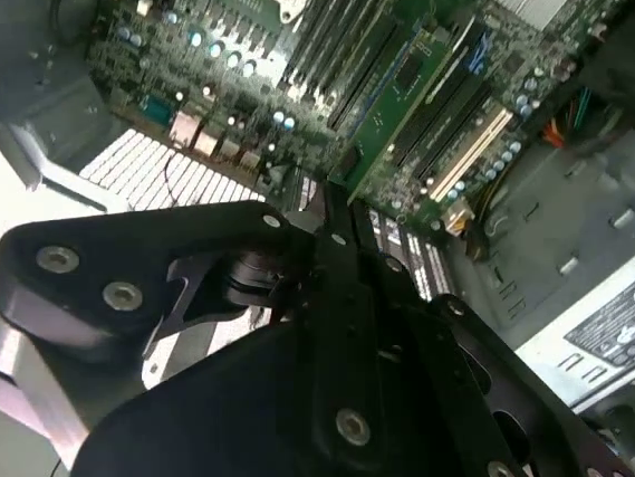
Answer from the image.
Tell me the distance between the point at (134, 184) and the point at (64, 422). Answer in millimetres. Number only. 229
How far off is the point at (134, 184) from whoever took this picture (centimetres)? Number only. 27.2
